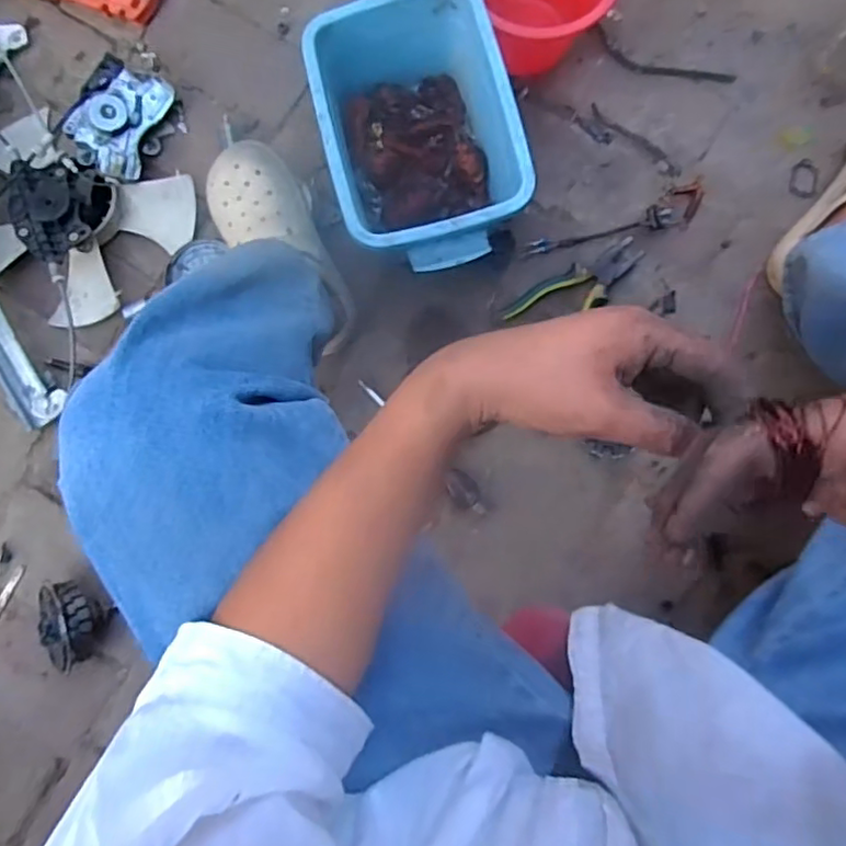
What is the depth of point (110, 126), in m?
0.813
